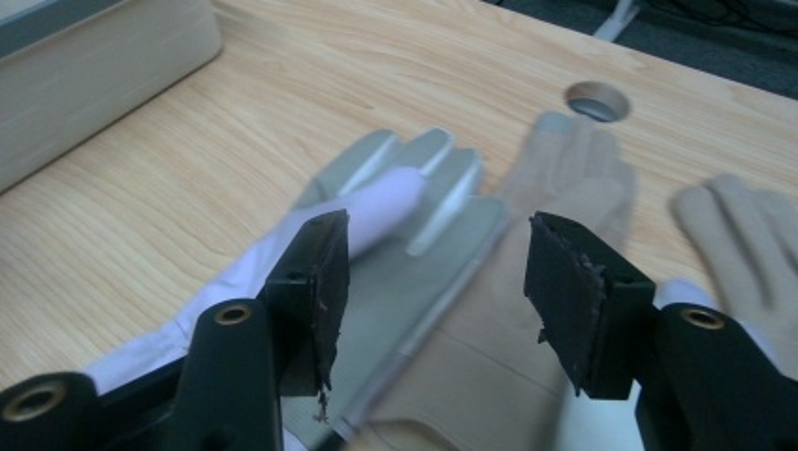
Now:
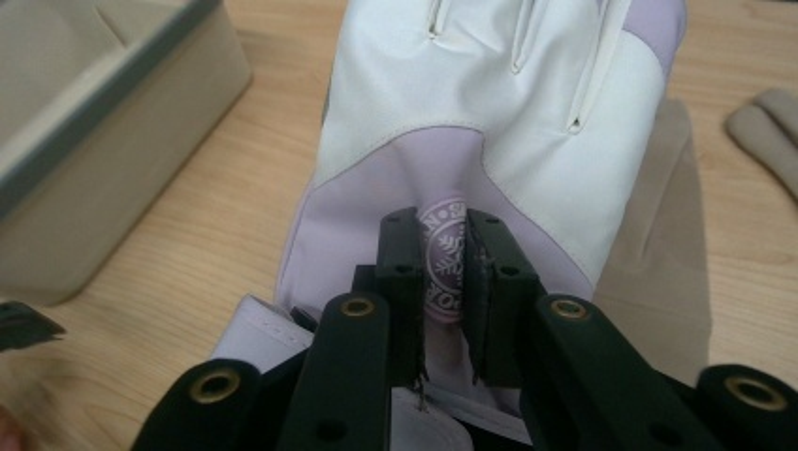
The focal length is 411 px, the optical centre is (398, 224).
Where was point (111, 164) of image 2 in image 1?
[23, 96]
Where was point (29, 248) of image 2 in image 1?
out of view
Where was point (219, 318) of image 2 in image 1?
[85, 278]
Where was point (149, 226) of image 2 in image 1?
[59, 171]
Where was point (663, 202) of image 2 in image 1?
hidden
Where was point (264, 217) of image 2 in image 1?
[174, 187]
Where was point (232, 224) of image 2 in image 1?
[140, 187]
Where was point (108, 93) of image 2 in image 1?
[27, 21]
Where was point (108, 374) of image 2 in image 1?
out of view
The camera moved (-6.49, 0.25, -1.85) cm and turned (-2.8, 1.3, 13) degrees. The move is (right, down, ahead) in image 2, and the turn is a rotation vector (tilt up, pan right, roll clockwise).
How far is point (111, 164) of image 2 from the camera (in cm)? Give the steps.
In image 1: (23, 96)
Lens distortion: small
Without the rotation = (23, 96) rotated by (2.8, -1.3, -13) degrees = (-21, 163)
Parallax in x = -21 − 111 = -132 px
Pixels from centre = -21 − 398 = -419 px
Depth = (focal length × move right − pixels from centre × move ahead) / parallax = (411 × (-6.49) − (-419) × (-1.85)) / (-132) = (-2667.39 − 775.15) / (-132) = -3442.54 / (-132) = 26.1 cm
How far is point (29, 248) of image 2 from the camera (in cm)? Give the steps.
In image 1: out of view, so can't triangulate
Depth by eye ≈ 22.9 cm
